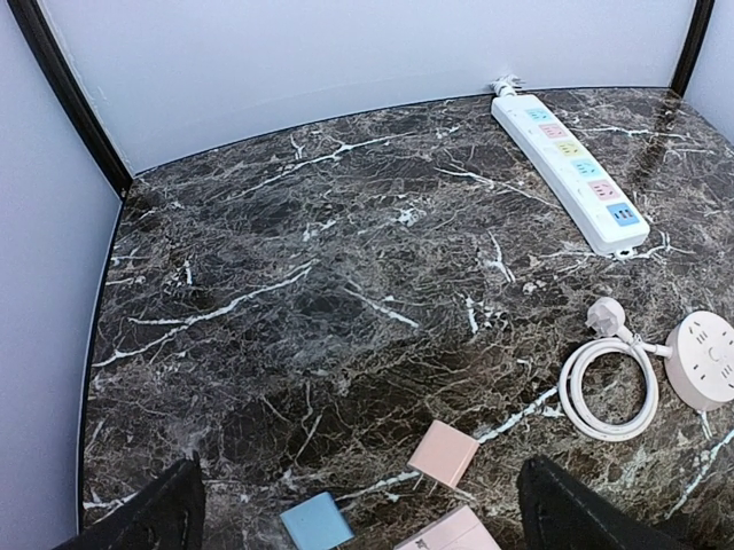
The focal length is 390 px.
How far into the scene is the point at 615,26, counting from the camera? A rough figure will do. ~53 centimetres.
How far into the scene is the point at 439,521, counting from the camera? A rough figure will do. ~22 centimetres.
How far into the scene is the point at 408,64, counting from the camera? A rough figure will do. ~57 centimetres.
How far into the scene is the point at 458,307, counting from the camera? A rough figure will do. ~37 centimetres.
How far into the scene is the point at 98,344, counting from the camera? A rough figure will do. ~39 centimetres.
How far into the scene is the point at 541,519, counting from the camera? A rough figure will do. ~8 centimetres.
